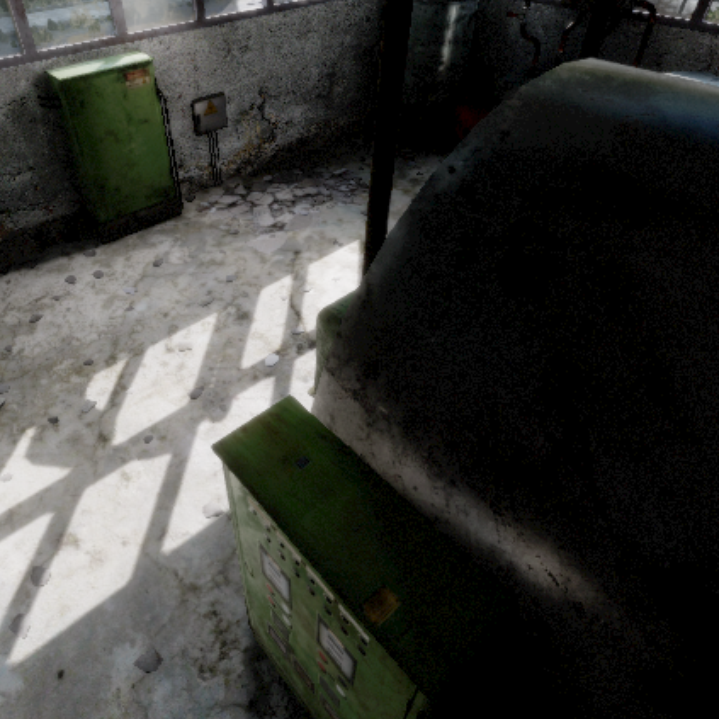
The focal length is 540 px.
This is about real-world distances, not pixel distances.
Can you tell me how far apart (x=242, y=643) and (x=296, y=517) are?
2527 mm

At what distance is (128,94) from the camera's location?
22.6ft

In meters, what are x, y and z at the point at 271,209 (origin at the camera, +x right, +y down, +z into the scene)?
(-1.51, -2.52, 8.80)

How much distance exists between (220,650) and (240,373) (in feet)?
9.41

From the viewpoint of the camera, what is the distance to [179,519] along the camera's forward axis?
4.96m

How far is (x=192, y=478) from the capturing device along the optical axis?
526cm

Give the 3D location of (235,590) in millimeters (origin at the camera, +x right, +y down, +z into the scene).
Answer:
(-1051, 1886, 4595)

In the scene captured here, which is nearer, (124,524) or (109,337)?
(124,524)

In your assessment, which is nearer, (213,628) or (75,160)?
(213,628)

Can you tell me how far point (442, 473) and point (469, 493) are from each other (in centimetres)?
14

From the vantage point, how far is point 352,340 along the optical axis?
9.15ft

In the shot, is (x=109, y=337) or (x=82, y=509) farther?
(x=109, y=337)

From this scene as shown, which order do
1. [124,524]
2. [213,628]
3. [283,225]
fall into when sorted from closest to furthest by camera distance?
[213,628] → [124,524] → [283,225]

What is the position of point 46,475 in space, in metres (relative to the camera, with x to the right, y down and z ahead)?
(-3.08, 1.13, 5.12)

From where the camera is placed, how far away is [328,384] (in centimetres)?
294

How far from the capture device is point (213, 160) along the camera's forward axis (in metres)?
9.06

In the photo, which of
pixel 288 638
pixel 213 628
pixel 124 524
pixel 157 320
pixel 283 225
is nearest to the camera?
pixel 288 638

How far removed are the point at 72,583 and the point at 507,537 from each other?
3.80 meters

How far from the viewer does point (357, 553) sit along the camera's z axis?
7.63 feet

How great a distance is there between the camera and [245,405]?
594 centimetres

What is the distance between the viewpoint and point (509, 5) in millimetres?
9434

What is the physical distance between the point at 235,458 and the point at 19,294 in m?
6.14

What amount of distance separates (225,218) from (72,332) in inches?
127
